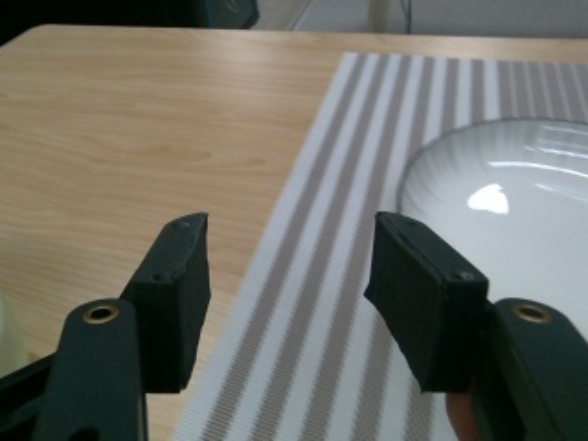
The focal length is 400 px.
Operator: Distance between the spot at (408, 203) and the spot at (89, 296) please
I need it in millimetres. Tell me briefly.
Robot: Looks like 211mm.
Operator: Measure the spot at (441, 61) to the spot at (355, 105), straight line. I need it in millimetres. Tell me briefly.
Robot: It comes to 117mm.
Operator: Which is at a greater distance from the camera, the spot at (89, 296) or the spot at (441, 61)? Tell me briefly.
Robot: the spot at (441, 61)
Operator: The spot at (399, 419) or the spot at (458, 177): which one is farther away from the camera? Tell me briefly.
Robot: It's the spot at (458, 177).
